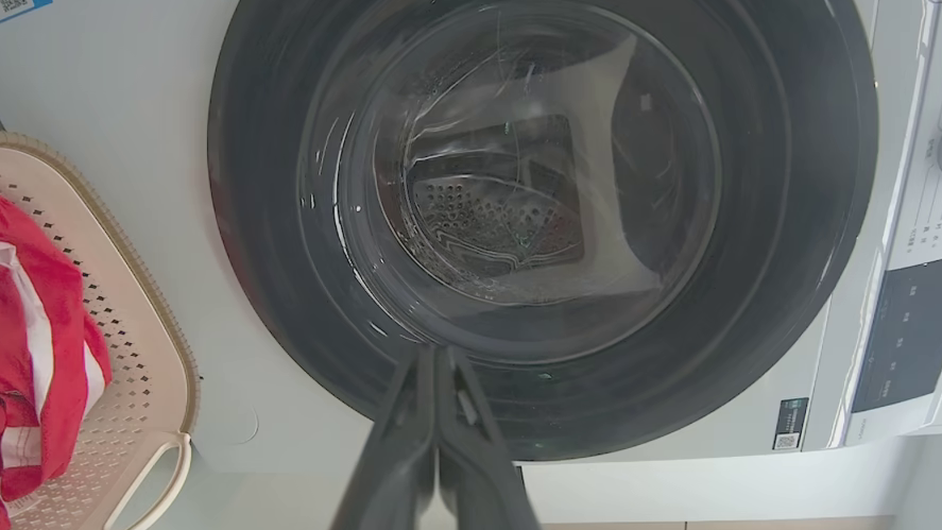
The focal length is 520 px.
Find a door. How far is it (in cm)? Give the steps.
Position in the image: (807, 163)
Opposite edges: (211, 178), (872, 178)
Apparent size = 872 - 211 = 661 px
Actual size ≈ 41.4 cm
Distance from the camera = focal length × actual size / apparent size = 520 × 41.4 / 661 = 32.6 cm
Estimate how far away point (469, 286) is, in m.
0.47
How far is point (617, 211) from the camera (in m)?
0.41
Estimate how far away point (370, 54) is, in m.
0.36
